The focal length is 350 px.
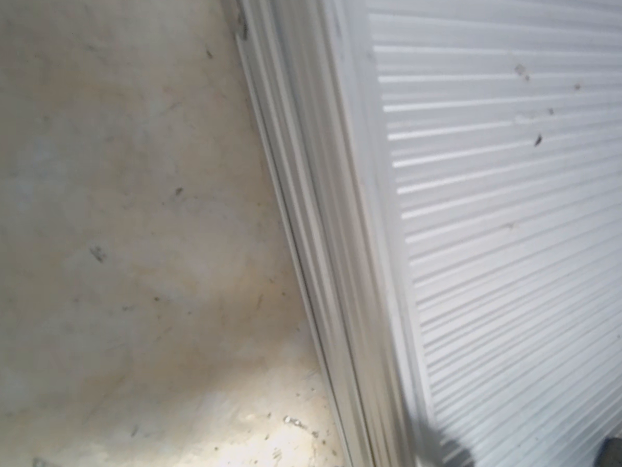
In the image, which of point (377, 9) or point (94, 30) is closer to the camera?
point (377, 9)

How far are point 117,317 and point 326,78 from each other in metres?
0.085

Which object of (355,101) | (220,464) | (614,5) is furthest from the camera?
(220,464)

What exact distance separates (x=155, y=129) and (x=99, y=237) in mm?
31

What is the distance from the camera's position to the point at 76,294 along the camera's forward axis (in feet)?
0.351

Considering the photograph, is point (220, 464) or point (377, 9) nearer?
point (377, 9)

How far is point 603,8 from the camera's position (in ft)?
0.292

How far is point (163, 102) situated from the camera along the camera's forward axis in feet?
0.367

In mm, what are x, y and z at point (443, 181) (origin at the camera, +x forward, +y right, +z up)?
(73, 29, 11)

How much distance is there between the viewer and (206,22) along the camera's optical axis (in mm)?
114

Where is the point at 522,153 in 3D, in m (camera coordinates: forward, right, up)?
(0.080, 0.052, 0.019)

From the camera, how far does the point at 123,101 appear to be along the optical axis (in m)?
0.109

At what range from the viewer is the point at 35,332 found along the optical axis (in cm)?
10.4

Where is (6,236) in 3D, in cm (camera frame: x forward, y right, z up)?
(10.3, -7.1, -0.2)

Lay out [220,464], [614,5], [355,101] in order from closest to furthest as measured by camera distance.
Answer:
[355,101] < [614,5] < [220,464]

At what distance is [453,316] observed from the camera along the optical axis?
0.076 metres

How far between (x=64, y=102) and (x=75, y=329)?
0.054 m

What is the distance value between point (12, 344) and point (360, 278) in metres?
0.090

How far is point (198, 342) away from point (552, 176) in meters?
0.113

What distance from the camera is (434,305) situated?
7.4 centimetres

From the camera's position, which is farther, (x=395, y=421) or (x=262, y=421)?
(x=262, y=421)

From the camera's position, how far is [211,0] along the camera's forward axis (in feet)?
0.376

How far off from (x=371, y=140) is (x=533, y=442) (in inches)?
3.67
